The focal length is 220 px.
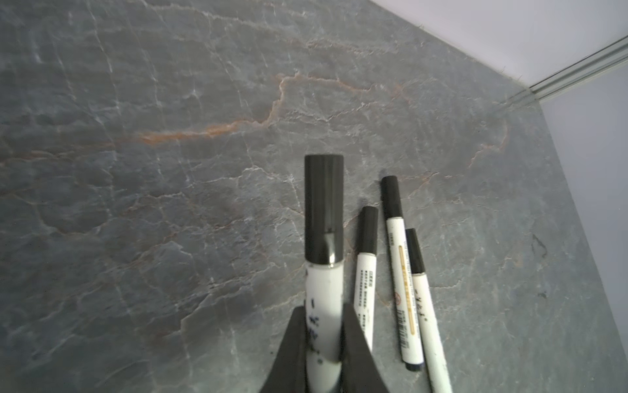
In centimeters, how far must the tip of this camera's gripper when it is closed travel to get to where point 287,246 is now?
5.8

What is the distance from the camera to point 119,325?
10.1 centimetres

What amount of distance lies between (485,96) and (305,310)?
42.7 centimetres

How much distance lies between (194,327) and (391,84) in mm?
261

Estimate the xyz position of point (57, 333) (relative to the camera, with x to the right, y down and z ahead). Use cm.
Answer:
(-10.8, 5.5, 9.2)

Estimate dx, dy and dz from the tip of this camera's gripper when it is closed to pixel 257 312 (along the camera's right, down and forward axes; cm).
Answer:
(-3.4, 1.4, 3.5)

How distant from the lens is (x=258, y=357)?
12.3cm

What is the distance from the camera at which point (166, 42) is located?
140 mm

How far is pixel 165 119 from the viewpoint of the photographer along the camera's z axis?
129 mm

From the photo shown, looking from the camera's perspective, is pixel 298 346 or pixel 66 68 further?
pixel 66 68

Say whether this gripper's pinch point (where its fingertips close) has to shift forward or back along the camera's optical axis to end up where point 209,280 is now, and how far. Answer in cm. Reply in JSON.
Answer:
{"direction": "forward", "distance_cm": 2.7}

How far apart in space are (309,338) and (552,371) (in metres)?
0.367

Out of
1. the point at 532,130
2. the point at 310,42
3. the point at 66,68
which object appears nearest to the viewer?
the point at 66,68

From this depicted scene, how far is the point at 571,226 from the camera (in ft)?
1.333

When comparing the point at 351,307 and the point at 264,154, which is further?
the point at 264,154

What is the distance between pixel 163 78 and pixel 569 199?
0.669 metres

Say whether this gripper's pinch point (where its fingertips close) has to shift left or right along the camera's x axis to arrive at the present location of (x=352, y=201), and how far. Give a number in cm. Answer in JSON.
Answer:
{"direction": "right", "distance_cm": 2.8}

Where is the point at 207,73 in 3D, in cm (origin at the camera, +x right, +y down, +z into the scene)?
(-7.4, -7.4, 14.8)

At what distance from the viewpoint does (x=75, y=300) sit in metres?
0.096

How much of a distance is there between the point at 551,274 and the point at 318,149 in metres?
0.396

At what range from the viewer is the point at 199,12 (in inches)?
6.10

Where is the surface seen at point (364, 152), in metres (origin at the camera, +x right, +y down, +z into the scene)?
(0.041, -0.034, 0.199)

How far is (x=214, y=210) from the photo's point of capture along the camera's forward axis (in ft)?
0.428

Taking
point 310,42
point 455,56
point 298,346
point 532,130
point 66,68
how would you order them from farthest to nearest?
1. point 532,130
2. point 455,56
3. point 310,42
4. point 66,68
5. point 298,346

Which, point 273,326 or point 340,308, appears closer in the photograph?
point 340,308

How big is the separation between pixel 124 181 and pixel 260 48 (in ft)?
0.419

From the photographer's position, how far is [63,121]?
0.355ft
